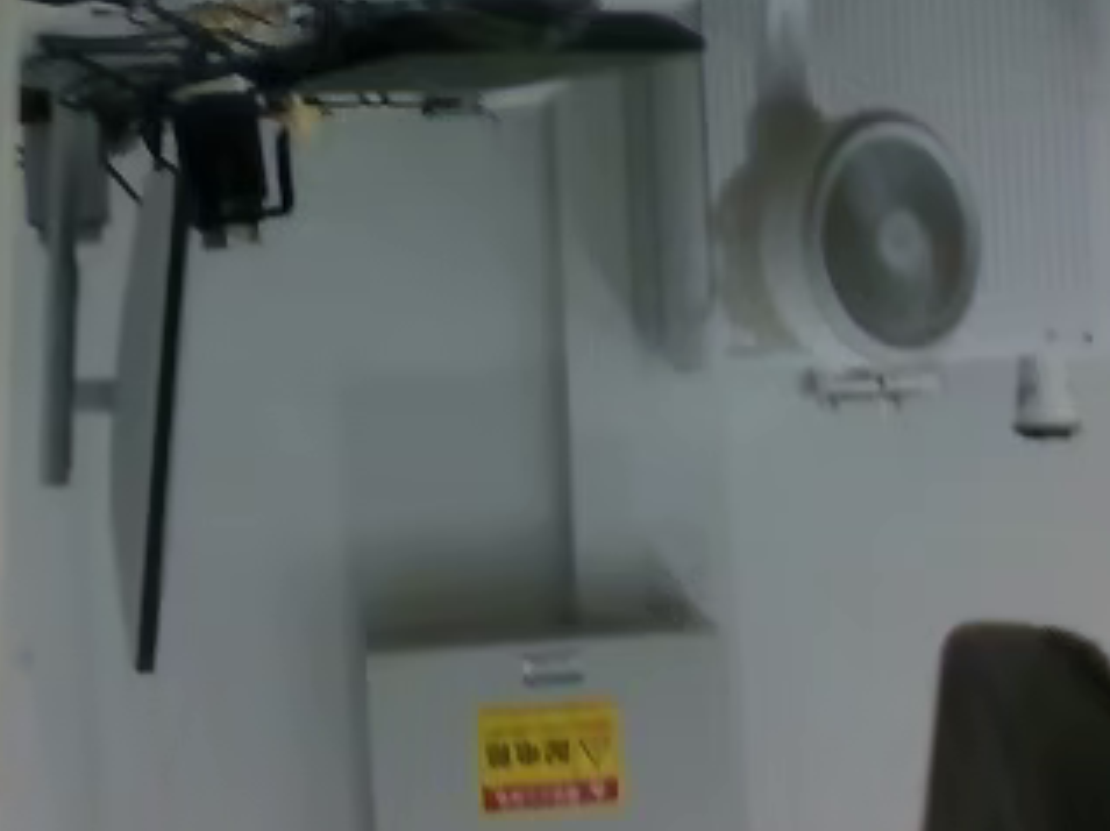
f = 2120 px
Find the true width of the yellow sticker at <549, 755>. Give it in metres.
Approximately 0.158 metres.
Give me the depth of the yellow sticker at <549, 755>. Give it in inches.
Close to 91.8 inches.
